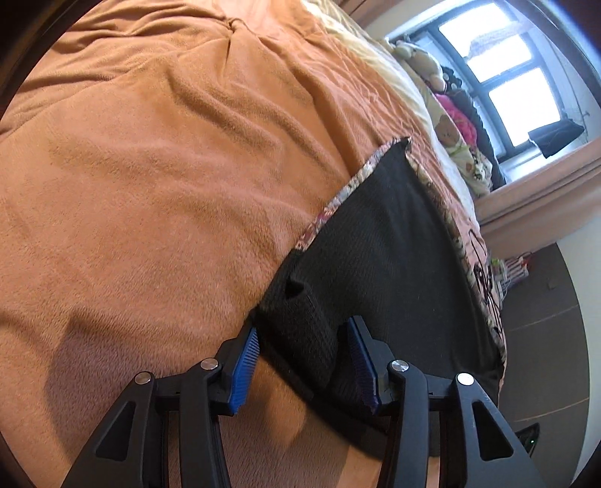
The depth of the spot at x=173, y=348 is 77 millimetres.
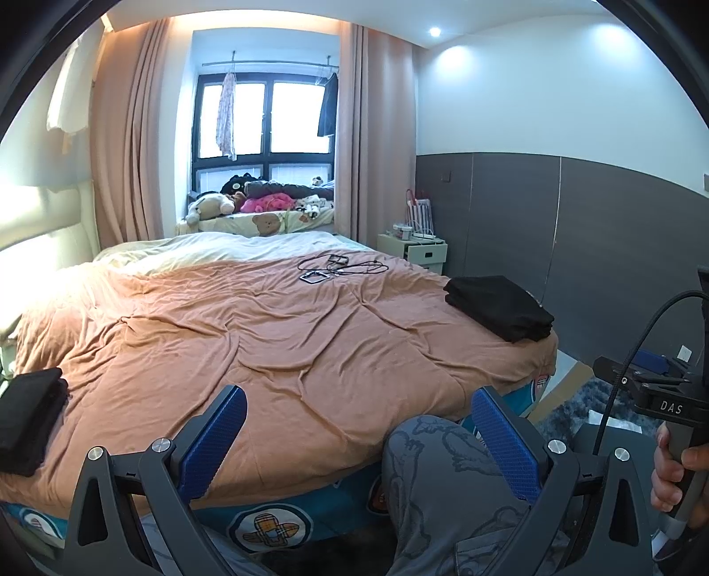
The depth of the spot at x=367, y=215 is 2030 millimetres.
